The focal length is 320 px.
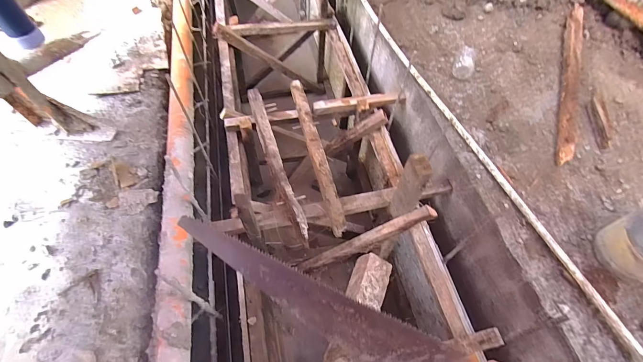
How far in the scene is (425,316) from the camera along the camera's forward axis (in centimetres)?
115.2

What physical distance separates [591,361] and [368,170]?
101.1 centimetres

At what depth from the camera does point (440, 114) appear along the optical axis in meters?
1.132

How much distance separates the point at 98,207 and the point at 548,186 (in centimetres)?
141.4

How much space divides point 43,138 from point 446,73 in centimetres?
152.4

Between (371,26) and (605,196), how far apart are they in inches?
45.67

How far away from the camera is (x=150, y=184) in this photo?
3.401 feet

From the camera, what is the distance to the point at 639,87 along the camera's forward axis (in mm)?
1172

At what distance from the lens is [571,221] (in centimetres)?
93.1

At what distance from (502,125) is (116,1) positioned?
1.833m

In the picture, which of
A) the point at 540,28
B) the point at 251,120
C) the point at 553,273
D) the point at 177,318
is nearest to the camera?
the point at 177,318

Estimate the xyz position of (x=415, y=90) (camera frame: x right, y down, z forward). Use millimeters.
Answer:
(366, -351, 1227)

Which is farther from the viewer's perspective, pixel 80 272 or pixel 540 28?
pixel 540 28

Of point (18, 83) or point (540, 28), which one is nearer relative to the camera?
point (18, 83)

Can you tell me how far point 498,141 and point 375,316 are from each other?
92.8cm

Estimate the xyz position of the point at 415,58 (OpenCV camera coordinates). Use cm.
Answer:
(37.7, -48.8, 126.0)

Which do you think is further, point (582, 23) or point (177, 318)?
point (582, 23)

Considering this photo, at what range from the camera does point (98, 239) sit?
3.073ft

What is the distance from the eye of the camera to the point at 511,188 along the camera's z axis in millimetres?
967

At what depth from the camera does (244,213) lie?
82.9cm

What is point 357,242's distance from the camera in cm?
108.7

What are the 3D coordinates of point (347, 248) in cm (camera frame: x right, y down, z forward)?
(9.2, 23.8, 110.9)

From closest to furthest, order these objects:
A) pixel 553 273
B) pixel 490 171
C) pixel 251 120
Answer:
pixel 553 273 < pixel 490 171 < pixel 251 120
